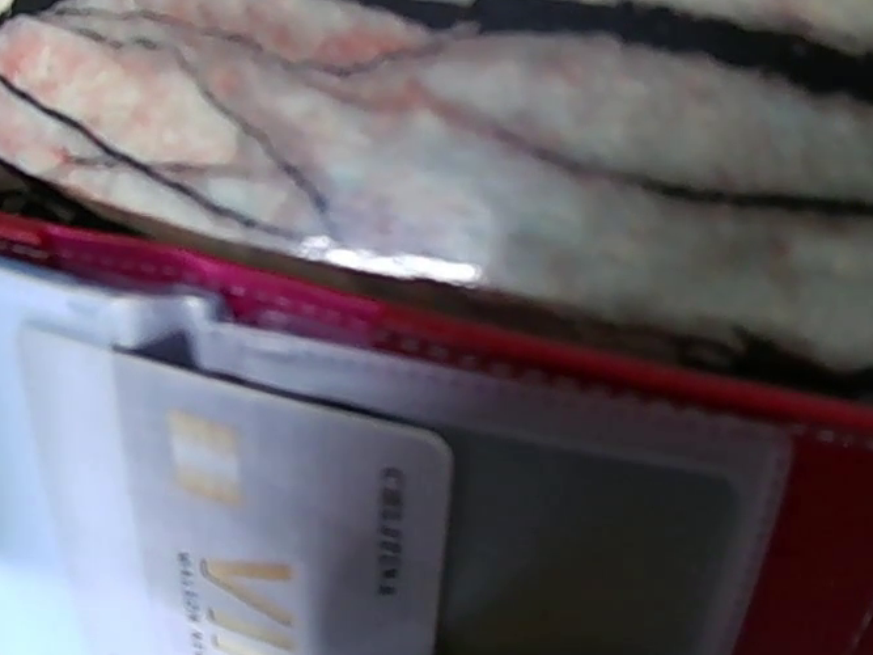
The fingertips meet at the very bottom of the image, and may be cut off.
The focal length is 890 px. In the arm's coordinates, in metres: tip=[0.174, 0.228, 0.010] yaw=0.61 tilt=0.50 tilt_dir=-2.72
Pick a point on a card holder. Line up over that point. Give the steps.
Card holder: pixel (855, 542)
Spot straight below the gripper: (376, 631)
Offset right in the picture ≈ 0.046 m
Offset up in the picture ≈ 0.026 m
Picture right, in the arm's axes = (cos(yaw), sin(yaw)) = (cos(0.61), sin(0.61)) = (0.820, 0.573)
Picture up, in the arm's axes = (-sin(yaw), cos(yaw)) = (-0.573, 0.820)
Move = offset right · picture right + offset up · picture up = 0.046 · (0.820, 0.573) + 0.026 · (-0.573, 0.820) = (0.023, 0.048) m
Target = tip + move = (0.174, 0.228) + (0.023, 0.048) = (0.197, 0.276) m
Distance to move = √(0.023² + 0.048²) = 0.053 m
Lined up already (within 0.02 m)? 0.053 ≥ 0.02, so no
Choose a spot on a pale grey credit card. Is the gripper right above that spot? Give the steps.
Pale grey credit card: pixel (291, 515)
Spot straight below the gripper: (376, 631)
Offset right in the picture ≈ -0.010 m
Offset up in the picture ≈ 0.014 m
Picture right, in the arm's axes = (cos(yaw), sin(yaw)) = (cos(0.61), sin(0.61)) = (0.820, 0.573)
Picture up, in the arm's axes = (-sin(yaw), cos(yaw)) = (-0.573, 0.820)
Move = offset right · picture right + offset up · picture up = -0.010 · (0.820, 0.573) + 0.014 · (-0.573, 0.820) = (-0.016, 0.006) m
Target = tip + move = (0.174, 0.228) + (-0.016, 0.006) = (0.158, 0.234) m
Distance to move = √((-0.016)² + 0.006²) = 0.017 m
Lined up (within 0.02 m)? 0.017 < 0.02, so yes
